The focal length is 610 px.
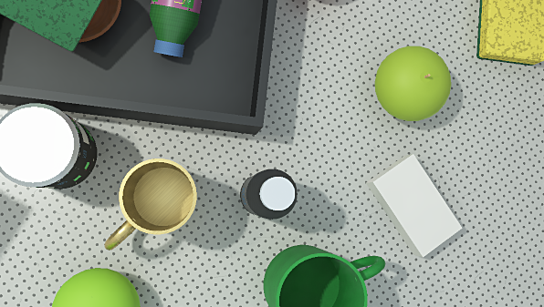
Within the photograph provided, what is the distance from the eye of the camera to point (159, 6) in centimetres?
62.5

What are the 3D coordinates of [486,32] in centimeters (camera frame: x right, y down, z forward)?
(24.7, -14.0, 69.7)

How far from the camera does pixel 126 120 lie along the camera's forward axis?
0.662m

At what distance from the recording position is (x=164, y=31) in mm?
632

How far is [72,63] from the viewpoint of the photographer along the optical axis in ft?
2.152

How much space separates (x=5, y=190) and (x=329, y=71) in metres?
0.367

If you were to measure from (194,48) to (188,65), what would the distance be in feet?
0.064

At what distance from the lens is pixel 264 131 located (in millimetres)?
679

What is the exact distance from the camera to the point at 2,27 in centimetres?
65.0

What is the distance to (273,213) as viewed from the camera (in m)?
0.567

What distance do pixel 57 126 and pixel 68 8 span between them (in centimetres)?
11.8

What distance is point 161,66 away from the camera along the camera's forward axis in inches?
26.28

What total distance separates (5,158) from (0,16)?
0.192 m

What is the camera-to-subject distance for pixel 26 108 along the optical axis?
0.543 meters

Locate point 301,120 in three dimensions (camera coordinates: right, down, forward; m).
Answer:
(0.033, -0.037, 0.685)

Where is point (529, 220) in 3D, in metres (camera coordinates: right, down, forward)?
(0.304, 0.079, 0.711)
